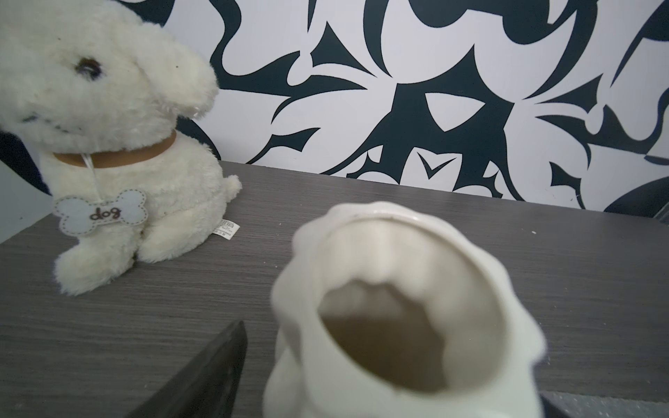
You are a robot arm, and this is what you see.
What's the straight-line gap from fingertip to the white plush dog? Round it. Tell me briefly.
Around 21cm to the white plush dog.

